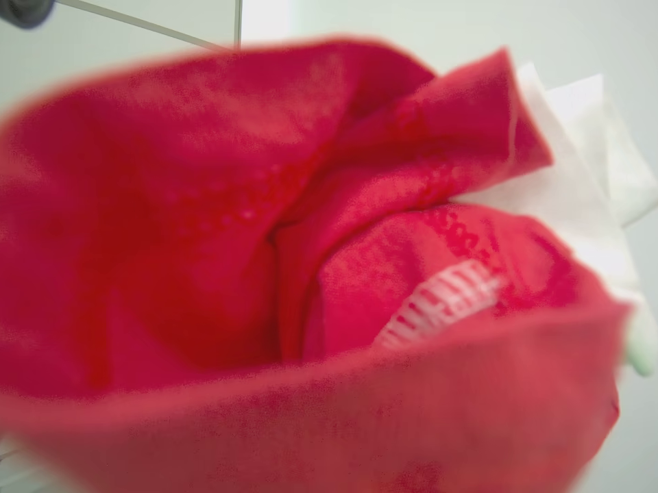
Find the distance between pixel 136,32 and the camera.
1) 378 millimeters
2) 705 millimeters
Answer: 2
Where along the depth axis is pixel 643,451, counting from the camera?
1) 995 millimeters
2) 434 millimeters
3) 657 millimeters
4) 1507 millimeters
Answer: 2
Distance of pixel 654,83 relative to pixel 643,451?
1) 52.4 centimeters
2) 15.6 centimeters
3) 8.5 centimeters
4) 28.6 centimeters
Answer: 1
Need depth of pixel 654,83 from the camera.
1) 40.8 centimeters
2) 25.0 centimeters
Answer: 1
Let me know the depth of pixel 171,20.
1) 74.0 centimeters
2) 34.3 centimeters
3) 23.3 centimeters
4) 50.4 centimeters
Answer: 1
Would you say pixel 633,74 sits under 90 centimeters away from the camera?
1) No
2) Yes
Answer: 2
